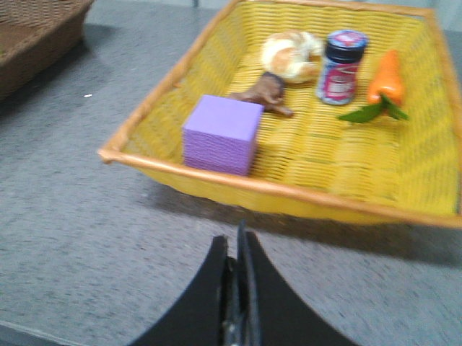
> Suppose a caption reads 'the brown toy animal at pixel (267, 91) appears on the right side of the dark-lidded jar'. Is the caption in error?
yes
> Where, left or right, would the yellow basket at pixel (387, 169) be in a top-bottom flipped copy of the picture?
right
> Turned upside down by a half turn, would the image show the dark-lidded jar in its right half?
no
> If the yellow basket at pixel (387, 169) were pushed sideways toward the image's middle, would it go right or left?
left
